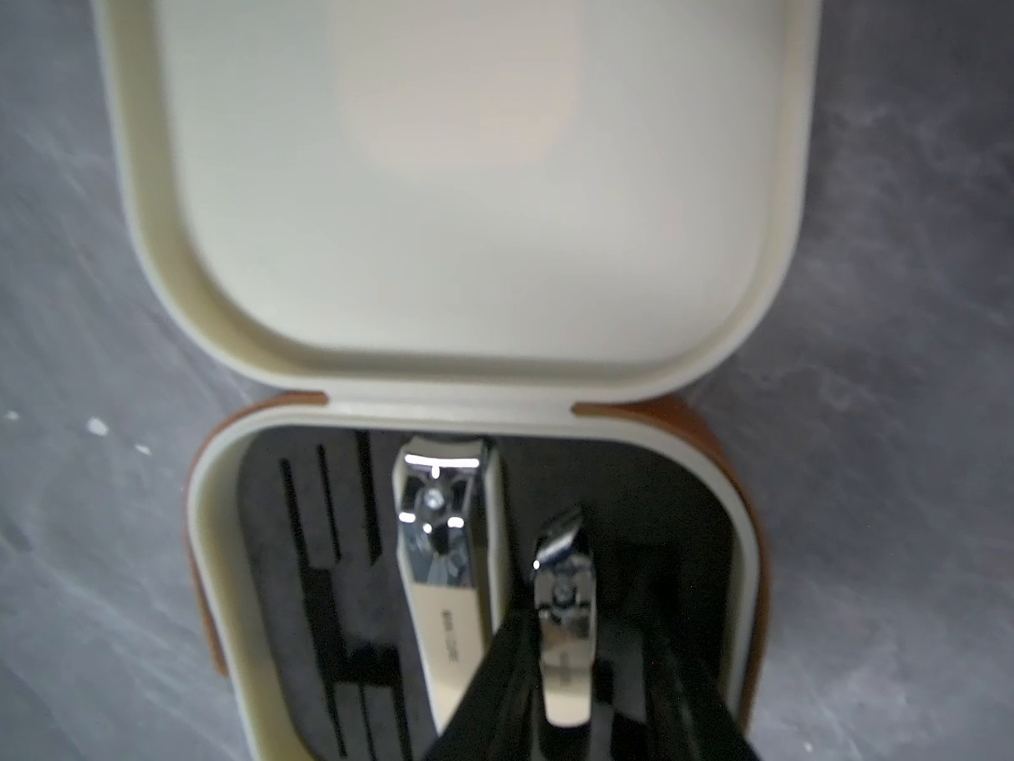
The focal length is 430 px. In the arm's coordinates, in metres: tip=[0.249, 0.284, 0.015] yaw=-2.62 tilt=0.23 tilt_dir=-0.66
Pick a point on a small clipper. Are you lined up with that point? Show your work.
Small clipper: at (565, 612)
Where the gripper would land: (573, 618)
Error right in the image ~ -0.001 m
Error up in the image ~ 0.009 m
Image right, in the arm's axes = (cos(yaw), sin(yaw)) = (cos(-2.62), sin(-2.62)) = (-0.867, -0.498)
Image up, in the arm's axes = (-sin(yaw), cos(yaw)) = (0.498, -0.867)
Move = error right * image right + error up * image up = -0.001 * (-0.867, -0.498) + 0.009 * (0.498, -0.867) = (0.005, -0.007) m
Target = tip + move = (0.249, 0.284) + (0.005, -0.007) = (0.254, 0.277) m
Length of the move = sqrt(0.005**2 + (-0.007)**2) = 0.009 m
Lined up (within 0.02 m)? 0.009 < 0.02, so yes
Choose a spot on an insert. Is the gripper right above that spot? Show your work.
Insert: at (321, 527)
Where the gripper would land: (573, 618)
Error right in the image ~ -0.050 m
Error up in the image ~ 0.023 m
Image right, in the arm's axes = (cos(yaw), sin(yaw)) = (cos(-2.62), sin(-2.62)) = (-0.867, -0.498)
Image up, in the arm's axes = (-sin(yaw), cos(yaw)) = (0.498, -0.867)
Move = error right * image right + error up * image up = -0.050 * (-0.867, -0.498) + 0.023 * (0.498, -0.867) = (0.055, 0.005) m
Target = tip + move = (0.249, 0.284) + (0.055, 0.005) = (0.304, 0.289) m
Length of the move = sqrt(0.055**2 + 0.005**2) = 0.055 m
Lined up (within 0.02 m)? 0.055 >= 0.02, so no
